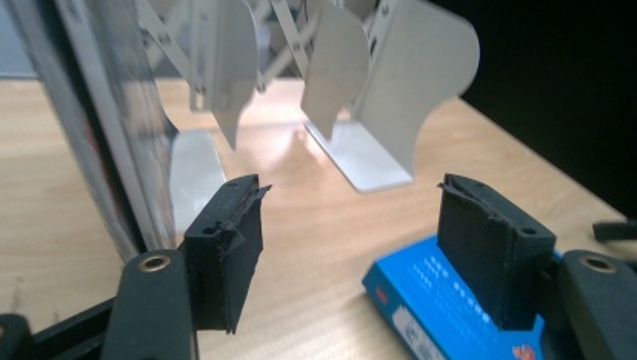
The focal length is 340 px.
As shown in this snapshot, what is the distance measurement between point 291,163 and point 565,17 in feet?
3.552

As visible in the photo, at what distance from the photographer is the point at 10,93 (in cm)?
34.0

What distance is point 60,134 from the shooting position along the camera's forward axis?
314 mm

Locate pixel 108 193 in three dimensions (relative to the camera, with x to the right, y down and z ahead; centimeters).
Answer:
(-8.7, 0.5, 13.7)

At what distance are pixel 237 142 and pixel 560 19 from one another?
3.669 ft

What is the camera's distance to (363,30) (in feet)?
0.987

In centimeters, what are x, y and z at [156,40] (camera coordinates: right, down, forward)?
(-14.5, -12.4, 29.5)

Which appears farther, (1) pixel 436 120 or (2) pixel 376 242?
(1) pixel 436 120

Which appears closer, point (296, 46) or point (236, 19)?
point (236, 19)

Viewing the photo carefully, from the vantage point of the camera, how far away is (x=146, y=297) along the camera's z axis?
0.182ft

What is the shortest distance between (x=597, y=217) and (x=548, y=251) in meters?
0.505

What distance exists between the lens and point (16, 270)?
215 millimetres

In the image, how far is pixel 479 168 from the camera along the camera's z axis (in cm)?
46.7

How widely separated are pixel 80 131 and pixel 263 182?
219mm

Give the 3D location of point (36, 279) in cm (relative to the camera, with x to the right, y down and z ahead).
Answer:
(-18.4, 6.5, 21.4)

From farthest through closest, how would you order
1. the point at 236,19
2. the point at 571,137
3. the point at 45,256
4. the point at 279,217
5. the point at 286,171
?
the point at 571,137, the point at 286,171, the point at 279,217, the point at 236,19, the point at 45,256

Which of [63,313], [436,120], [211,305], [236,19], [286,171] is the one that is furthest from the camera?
[436,120]

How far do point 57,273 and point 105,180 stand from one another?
0.137 metres

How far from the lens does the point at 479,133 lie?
0.553 metres

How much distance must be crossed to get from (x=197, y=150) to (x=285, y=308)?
18.9 centimetres

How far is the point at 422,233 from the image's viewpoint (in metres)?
0.339

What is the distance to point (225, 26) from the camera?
0.294 m

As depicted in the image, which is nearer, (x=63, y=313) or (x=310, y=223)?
(x=63, y=313)
